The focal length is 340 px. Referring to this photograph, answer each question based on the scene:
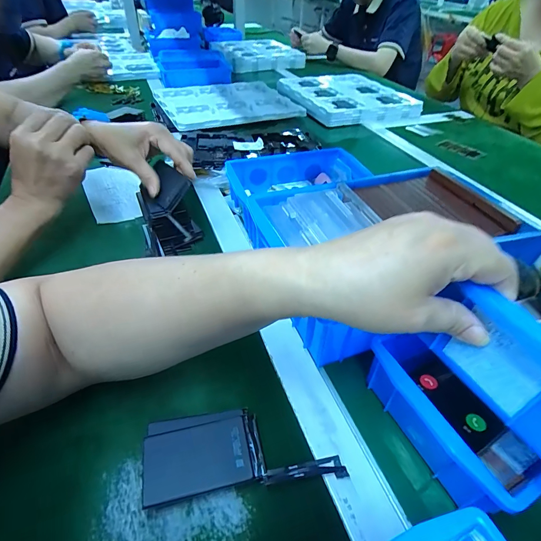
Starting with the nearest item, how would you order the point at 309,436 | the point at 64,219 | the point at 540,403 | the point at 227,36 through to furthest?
the point at 540,403 → the point at 309,436 → the point at 64,219 → the point at 227,36

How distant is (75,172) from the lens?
391 mm

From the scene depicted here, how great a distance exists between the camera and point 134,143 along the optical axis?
1.378ft

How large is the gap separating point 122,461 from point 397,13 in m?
1.683

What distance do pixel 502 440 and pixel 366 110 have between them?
2.597 ft

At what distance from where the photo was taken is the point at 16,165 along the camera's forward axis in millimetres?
378

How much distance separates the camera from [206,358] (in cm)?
32.8

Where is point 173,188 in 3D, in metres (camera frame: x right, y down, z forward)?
(-0.123, -0.103, 0.426)

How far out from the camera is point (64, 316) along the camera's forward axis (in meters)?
0.226

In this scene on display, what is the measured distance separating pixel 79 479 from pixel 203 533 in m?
0.099

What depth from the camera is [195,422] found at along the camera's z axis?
0.272 meters

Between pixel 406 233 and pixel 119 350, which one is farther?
pixel 119 350

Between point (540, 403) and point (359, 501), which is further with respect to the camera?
point (359, 501)

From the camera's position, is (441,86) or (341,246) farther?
(441,86)

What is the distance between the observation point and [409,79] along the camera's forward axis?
5.113ft

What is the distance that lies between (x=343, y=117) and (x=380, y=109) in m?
0.116

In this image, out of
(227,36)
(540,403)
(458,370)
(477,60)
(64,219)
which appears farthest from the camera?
(227,36)

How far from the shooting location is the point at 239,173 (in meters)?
0.521

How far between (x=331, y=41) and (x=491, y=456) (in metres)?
1.566

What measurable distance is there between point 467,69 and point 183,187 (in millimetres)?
1098

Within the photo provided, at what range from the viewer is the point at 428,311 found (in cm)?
17.9

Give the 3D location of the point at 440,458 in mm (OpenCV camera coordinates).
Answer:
(128, 141, 253)

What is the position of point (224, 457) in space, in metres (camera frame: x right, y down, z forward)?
(-0.034, 0.138, 0.249)
